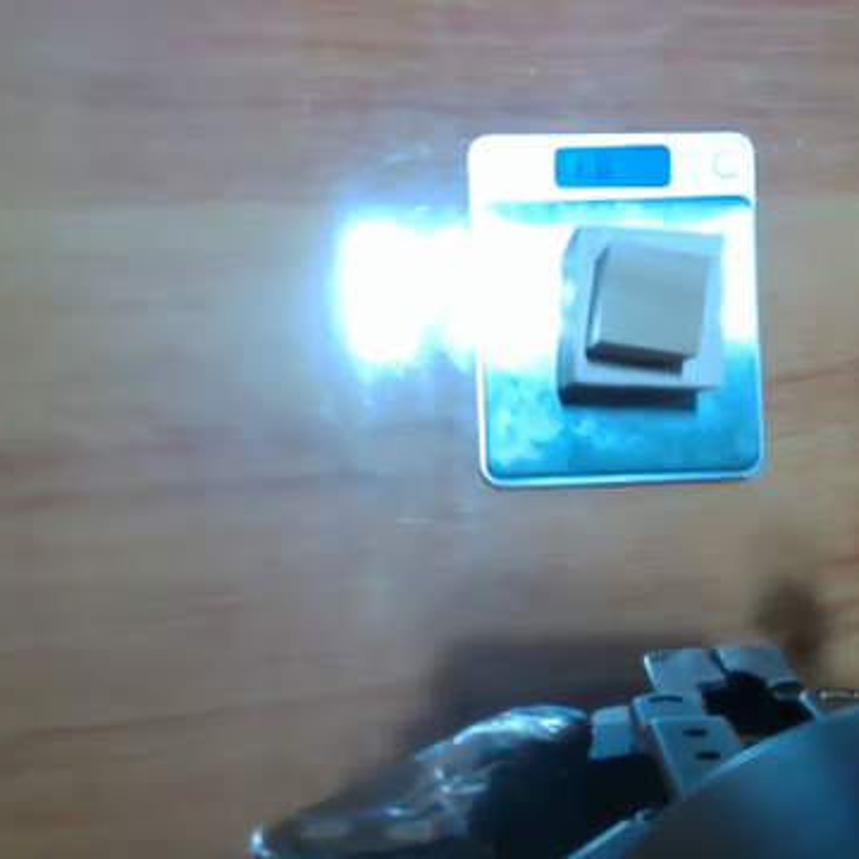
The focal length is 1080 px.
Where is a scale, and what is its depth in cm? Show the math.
Pixel: (554, 182)
Edge pixels: (610, 134), (623, 482)
Apparent size = √((623 − 610)² + (482 − 134)²) = 348 px
Actual size ≈ 12.8 cm
Distance = focal length × actual size / apparent size = 1080 × 12.8 / 348 = 39.7 cm
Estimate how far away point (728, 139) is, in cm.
40.0
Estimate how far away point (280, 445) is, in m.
0.399
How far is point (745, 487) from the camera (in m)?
0.410
